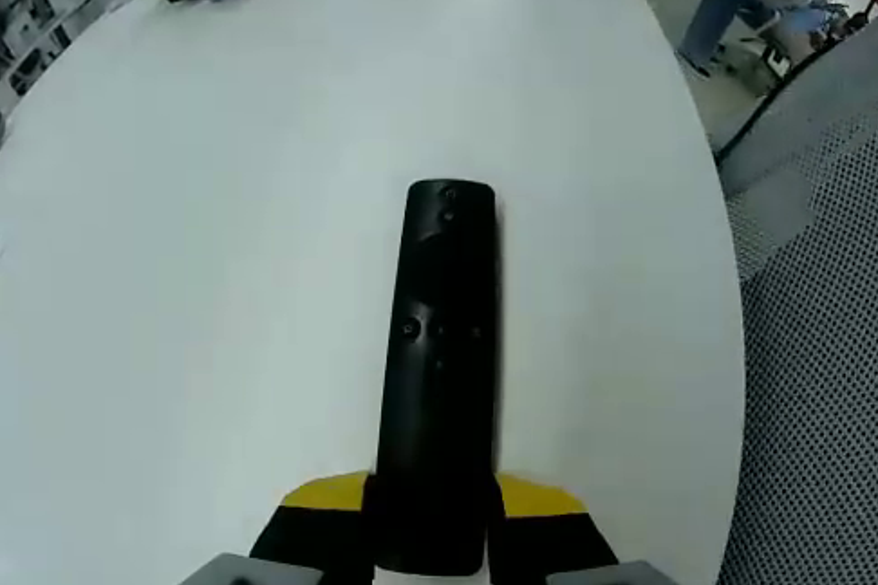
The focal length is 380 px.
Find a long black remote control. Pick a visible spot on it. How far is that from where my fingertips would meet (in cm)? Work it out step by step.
Where the fingertips would meet: pixel (426, 433), depth ≈ 12.4 cm
Long black remote control: pixel (429, 488), depth ≈ 10.3 cm
Ahead = object depth - fingertip depth = 10.3 - 12.4 = -2.1 cm
Right of the fingertips ≈ 0.1 cm
Down from the fingertips ≈ 1.0 cm
Straight-line distance = √(ahead² + right² + down²) = √((-2.1)² + 0.1² + 1.0²) = 2.3 cm
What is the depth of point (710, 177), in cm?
17.5
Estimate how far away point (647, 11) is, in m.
0.27
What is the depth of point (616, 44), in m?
0.23
